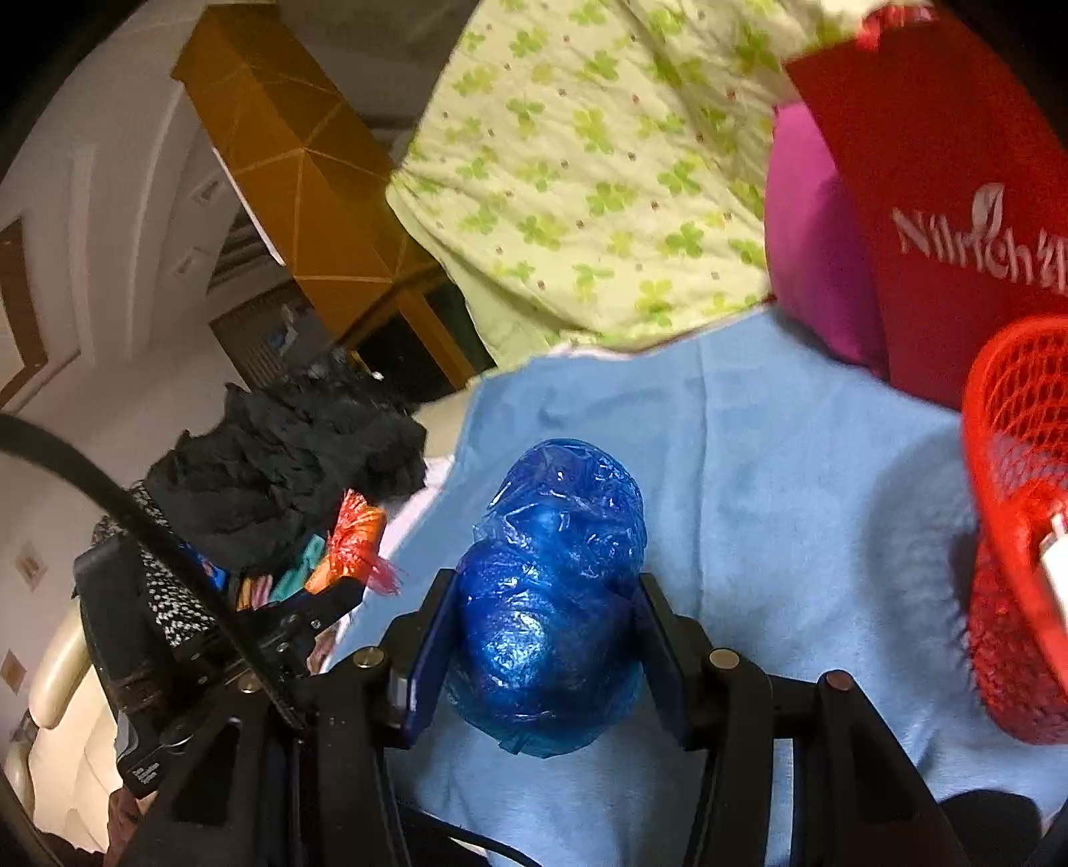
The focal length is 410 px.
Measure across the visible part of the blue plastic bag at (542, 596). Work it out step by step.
Physical size ≈ 4.8 cm
Edge pixels: (459, 589), (633, 605)
Size in pixels = √((633 - 459)² + (605 - 589)²) = 175 px
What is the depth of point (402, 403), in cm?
107.9
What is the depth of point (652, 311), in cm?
83.4
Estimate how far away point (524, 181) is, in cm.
89.4
